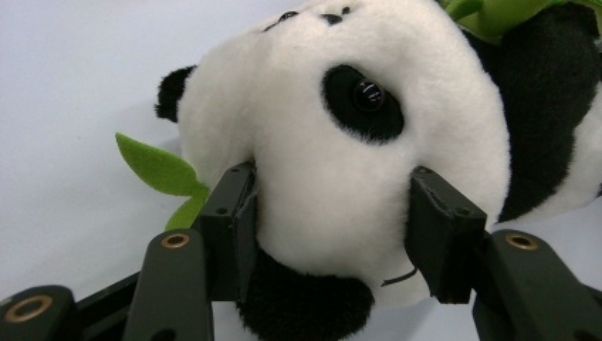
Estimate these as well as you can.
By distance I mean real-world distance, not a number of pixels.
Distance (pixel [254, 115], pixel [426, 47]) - 5.4 cm
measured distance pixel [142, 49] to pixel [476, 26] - 20.2 cm
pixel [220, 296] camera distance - 7.3 cm
